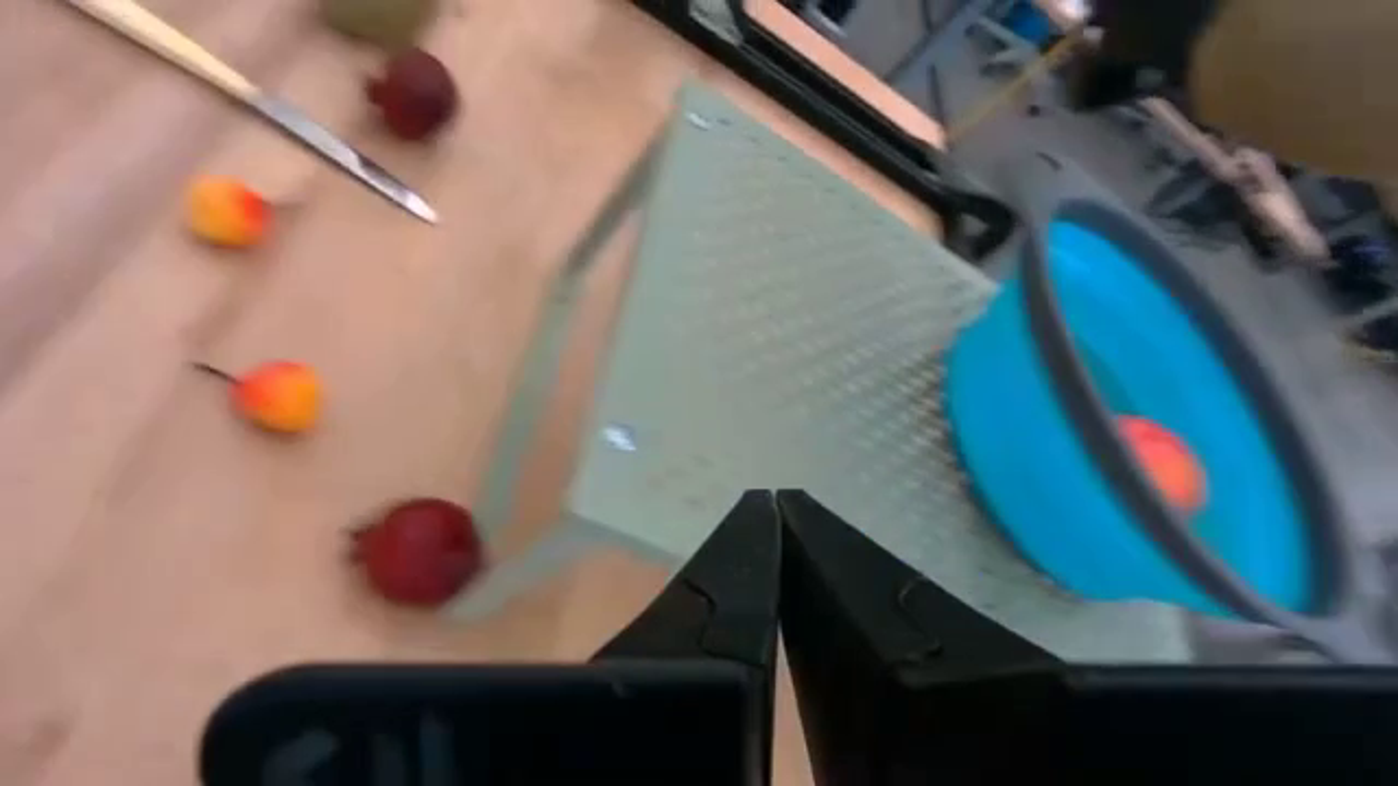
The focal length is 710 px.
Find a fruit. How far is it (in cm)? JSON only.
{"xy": [420, 553], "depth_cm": 28.4}
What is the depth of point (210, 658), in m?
0.261
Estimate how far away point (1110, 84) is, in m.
0.235
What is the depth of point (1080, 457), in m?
0.239
